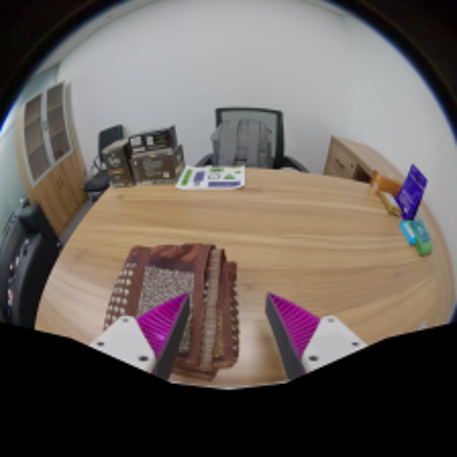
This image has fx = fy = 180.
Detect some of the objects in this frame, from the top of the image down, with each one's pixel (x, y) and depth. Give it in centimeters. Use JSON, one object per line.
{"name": "black office chair", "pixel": [272, 119], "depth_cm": 91.9}
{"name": "black cardboard box", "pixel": [160, 139], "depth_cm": 41.4}
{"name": "gray backpack", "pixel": [247, 143], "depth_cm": 85.5}
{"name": "black cardboard box", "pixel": [117, 156], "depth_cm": 42.7}
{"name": "black cardboard box", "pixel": [160, 166], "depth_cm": 45.9}
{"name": "printed paper sheet", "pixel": [207, 176], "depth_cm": 52.3}
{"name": "black office chair", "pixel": [94, 186], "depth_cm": 128.4}
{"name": "brown patterned folded cloth", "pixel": [147, 278], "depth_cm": 22.8}

